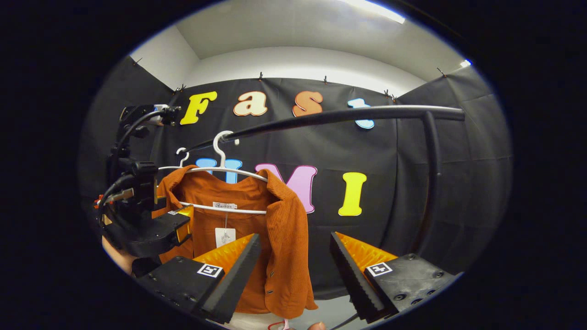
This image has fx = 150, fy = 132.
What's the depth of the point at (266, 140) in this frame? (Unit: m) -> Somewhere near 0.803 meters.
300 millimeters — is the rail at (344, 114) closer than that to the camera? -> Yes.
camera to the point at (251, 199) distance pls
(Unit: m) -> 0.300 meters.
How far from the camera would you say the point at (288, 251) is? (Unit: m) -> The camera is 0.270 meters from the point at (288, 251).
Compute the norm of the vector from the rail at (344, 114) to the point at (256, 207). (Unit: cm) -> Roughly 25.9 centimeters.
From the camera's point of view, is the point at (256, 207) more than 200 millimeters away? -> Yes.
